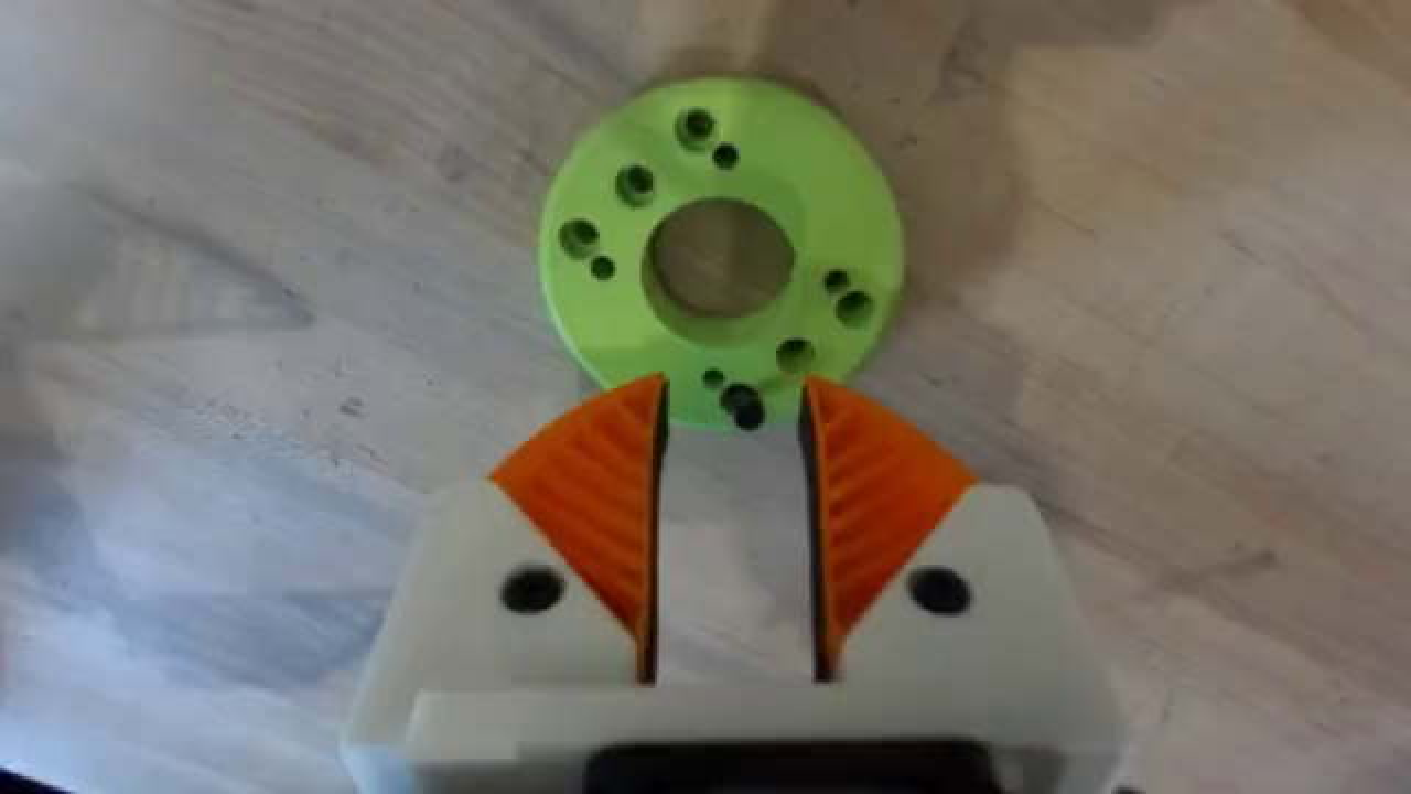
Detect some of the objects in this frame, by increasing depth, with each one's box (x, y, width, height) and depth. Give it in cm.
1. green plastic ring: [540, 77, 364, 351], 18.7 cm
2. black screw: [721, 384, 44, 46], 21.2 cm

